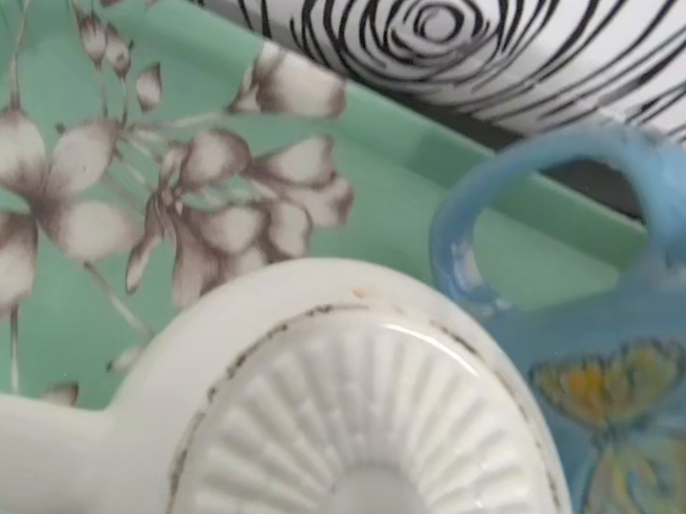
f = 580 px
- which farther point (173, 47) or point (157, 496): point (173, 47)
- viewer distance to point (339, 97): 0.211 meters
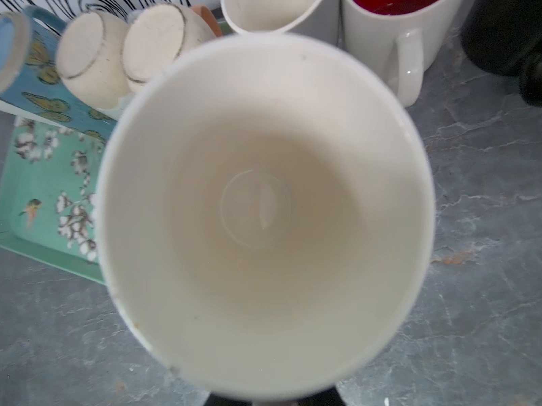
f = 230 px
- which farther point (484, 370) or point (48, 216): point (48, 216)
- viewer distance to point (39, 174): 0.372 meters
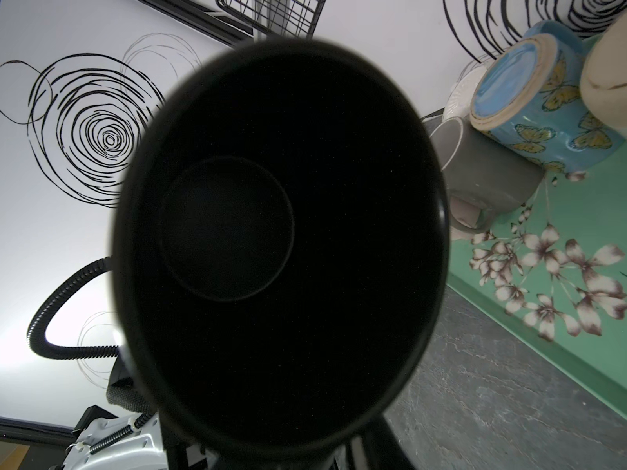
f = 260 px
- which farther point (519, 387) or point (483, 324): point (483, 324)
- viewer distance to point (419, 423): 0.372 meters
